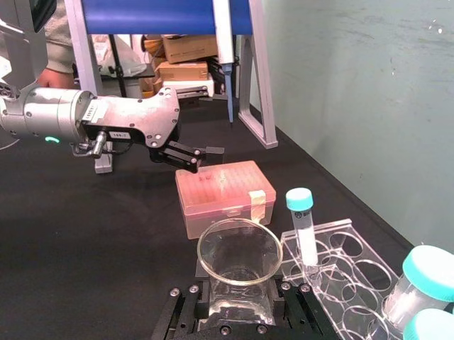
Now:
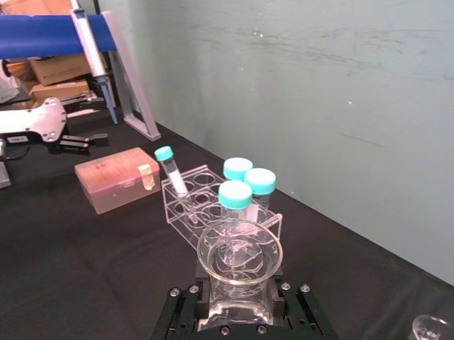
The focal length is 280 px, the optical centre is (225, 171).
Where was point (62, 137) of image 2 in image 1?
[169, 143]
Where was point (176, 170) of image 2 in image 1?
[310, 227]
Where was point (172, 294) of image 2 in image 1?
on the gripper
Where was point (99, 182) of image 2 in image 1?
[200, 203]
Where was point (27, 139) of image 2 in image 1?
[129, 137]
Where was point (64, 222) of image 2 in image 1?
[150, 239]
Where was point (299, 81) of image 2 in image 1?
out of view
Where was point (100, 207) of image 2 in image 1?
[192, 231]
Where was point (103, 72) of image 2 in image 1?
[231, 60]
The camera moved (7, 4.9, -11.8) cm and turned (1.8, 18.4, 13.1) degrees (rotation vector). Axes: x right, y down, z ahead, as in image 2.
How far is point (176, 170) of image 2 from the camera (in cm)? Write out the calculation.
Match in image 1: (310, 227)
Lens distortion: small
With the camera's turn undone = (310, 227) rotated by (-1.8, -18.4, -13.1) degrees = (229, 223)
Parallax in x = 229 - 176 = 53 px
Pixels from centre = 229 - 225 = 4 px
Depth = (focal length * move right - pixels from centre * move ahead) / parallax = (280 * 7 - 4 * (-11.8)) / 53 = (1960 - (-47.2)) / 53 = 2007.2 / 53 = 37.9 cm
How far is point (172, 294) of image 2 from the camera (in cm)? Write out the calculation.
Match in image 1: it moves with the camera, so can't triangulate
Estimated depth ≈ 13.4 cm
